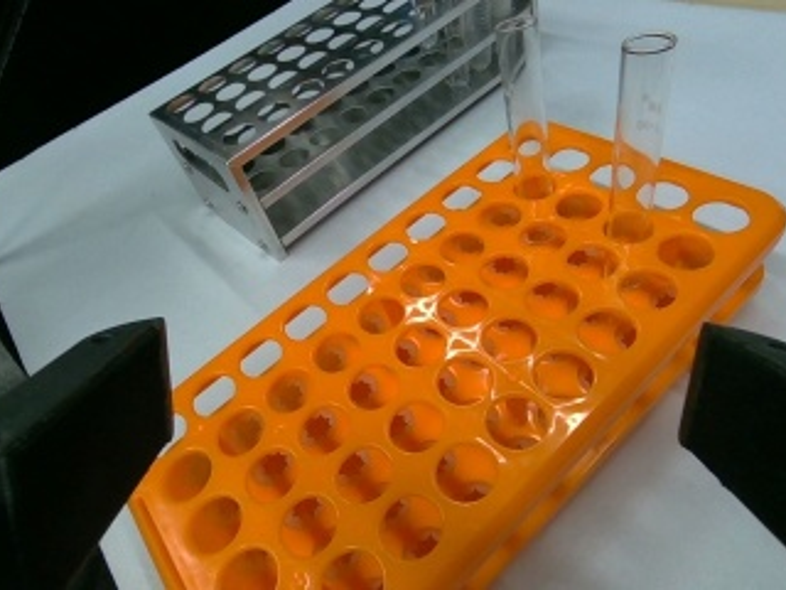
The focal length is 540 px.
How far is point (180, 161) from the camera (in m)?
0.346
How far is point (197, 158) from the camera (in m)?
0.318
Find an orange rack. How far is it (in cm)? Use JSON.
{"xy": [404, 419], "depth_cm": 17.8}
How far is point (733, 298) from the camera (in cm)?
20.4
